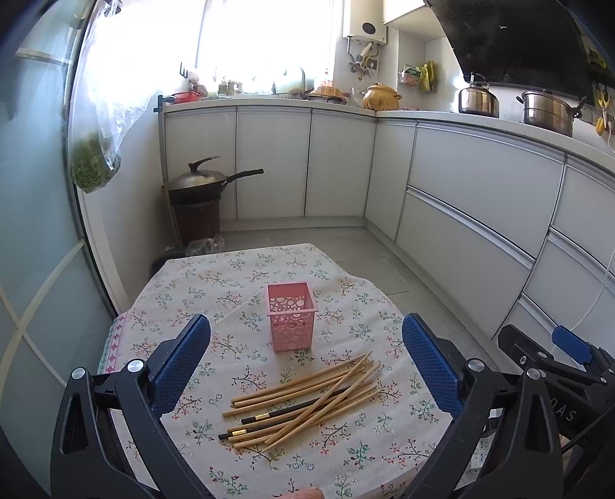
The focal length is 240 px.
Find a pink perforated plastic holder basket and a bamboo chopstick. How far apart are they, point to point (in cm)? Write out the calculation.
Pink perforated plastic holder basket: at (291, 304), depth ~ 41.5 cm
Bamboo chopstick: at (334, 368), depth ~ 35.8 cm
Offset in the image plane ~ 12.4 cm
Depth offset = 41.5 - 35.8 = 5.7 cm
Distance = sqrt(offset in the image plane**2 + depth offset**2) = sqrt(12.4**2 + 5.7**2) = 13.6 cm
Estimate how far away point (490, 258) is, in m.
0.621
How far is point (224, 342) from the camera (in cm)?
39.4
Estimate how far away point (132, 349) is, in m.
0.330
